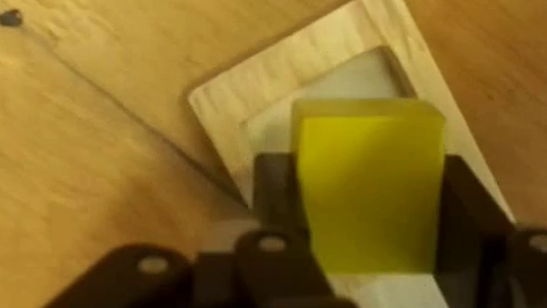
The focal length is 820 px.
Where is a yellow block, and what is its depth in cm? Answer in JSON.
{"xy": [368, 143], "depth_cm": 15.4}
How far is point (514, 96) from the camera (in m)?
0.20
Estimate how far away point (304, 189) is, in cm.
15.6
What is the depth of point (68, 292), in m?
0.11
